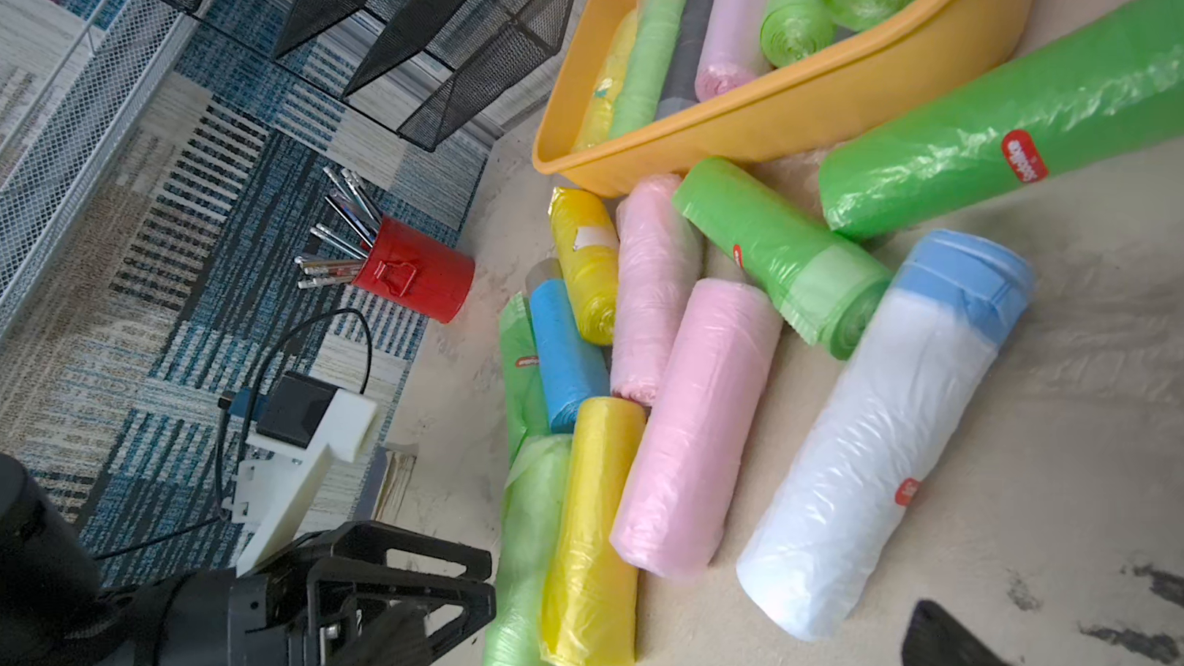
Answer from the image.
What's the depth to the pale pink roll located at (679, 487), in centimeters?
Estimated at 23.0cm.
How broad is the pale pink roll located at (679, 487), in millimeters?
The pale pink roll located at (679, 487): about 48mm.
